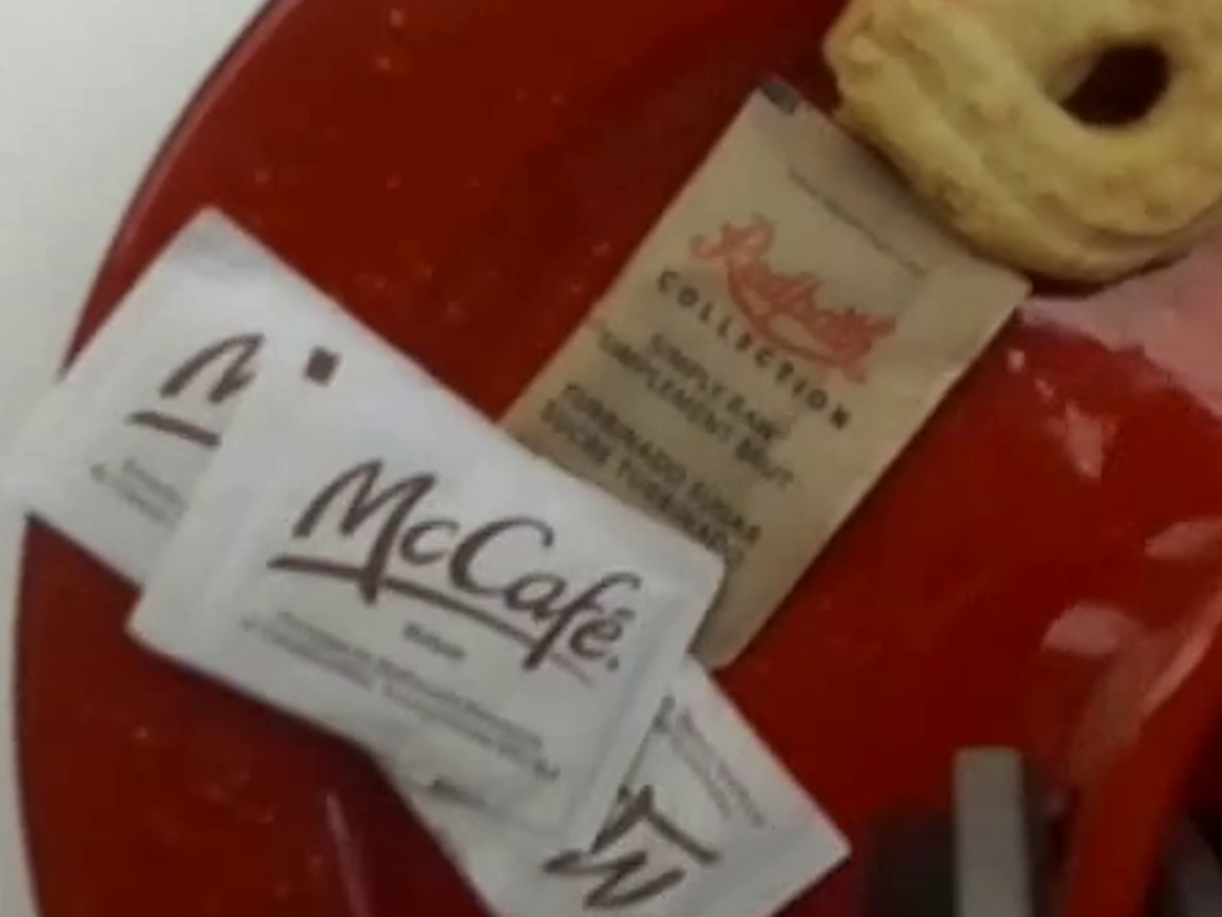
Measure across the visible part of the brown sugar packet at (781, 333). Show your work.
True span ≈ 5.3 cm
Opposite edges: (635, 503), (906, 189)
Span in pixels = √((906 − 635)² + (503 − 189)²) = 415 px
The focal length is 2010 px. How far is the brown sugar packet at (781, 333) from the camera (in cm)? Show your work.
Depth = focal length × true span ÷ span in pixels = 2010 × 5.3 ÷ 415 = 25.7 cm
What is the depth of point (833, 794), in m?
0.271
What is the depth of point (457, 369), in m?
0.261
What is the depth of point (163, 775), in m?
0.258
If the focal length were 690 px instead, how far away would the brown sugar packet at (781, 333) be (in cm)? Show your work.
Depth = focal length × true span ÷ span in pixels = 690 × 5.3 ÷ 415 = 8.8 cm
